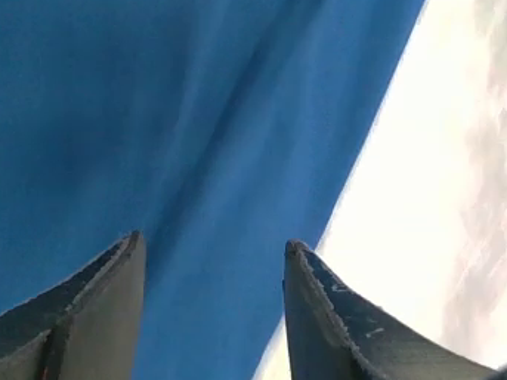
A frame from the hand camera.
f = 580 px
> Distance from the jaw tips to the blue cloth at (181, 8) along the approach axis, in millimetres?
112
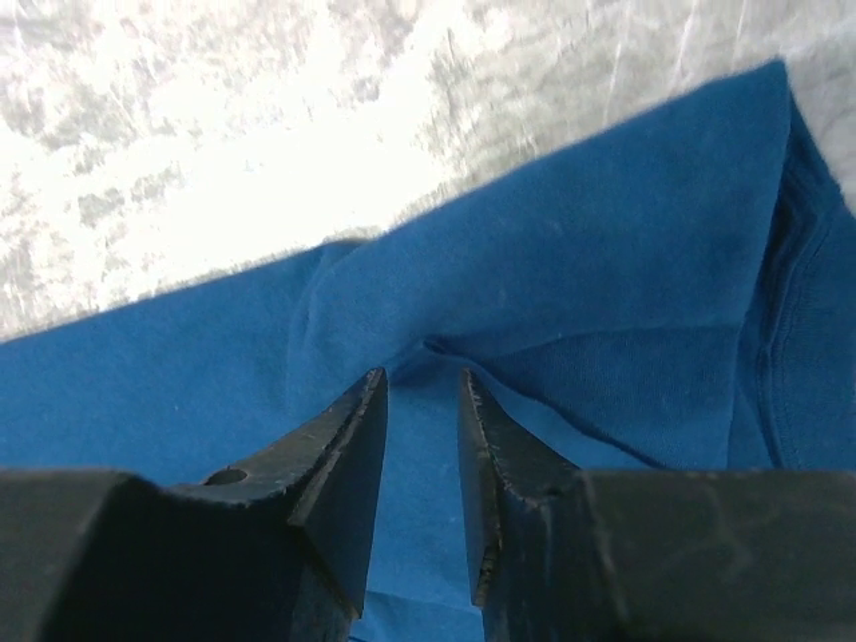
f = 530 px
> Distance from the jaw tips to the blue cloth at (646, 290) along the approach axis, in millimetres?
14
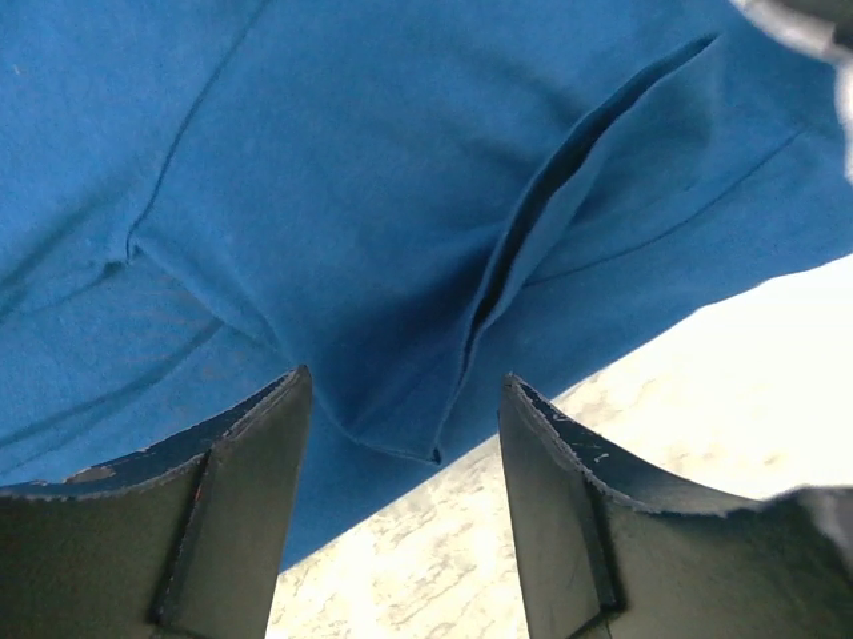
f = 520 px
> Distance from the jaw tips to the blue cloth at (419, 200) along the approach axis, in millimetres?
68
